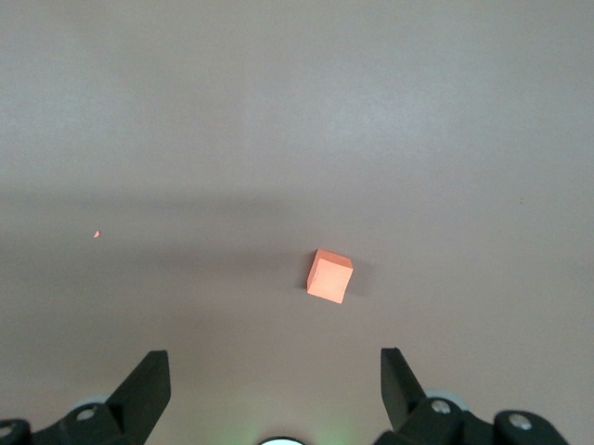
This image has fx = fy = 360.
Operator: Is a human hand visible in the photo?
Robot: No, none is visible.
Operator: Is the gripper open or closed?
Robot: It is open.
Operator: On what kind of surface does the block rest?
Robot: The block rests on a plain, smooth grey surface.
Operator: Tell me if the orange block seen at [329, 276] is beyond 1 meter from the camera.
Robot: No
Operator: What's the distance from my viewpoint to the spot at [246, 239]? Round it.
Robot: Approximately 0.63 meters
